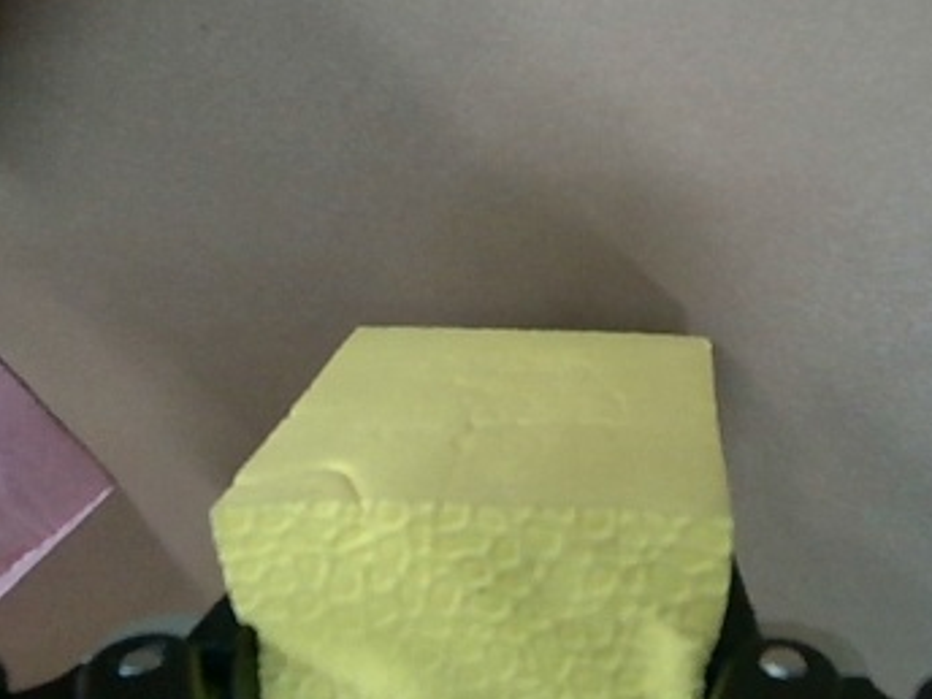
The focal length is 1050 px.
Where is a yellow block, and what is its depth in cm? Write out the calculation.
Position in the image: (472, 545)
Edges: (228, 585), (727, 585)
Size in pixels = 727 - 228 = 499 px
Real size ≈ 5.8 cm
Distance from the camera = focal length * real size / size in pixels = 1050 * 5.8 / 499 = 12.2 cm
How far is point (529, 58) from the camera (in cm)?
17.6
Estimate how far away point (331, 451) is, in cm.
13.2
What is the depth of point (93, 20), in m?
0.183
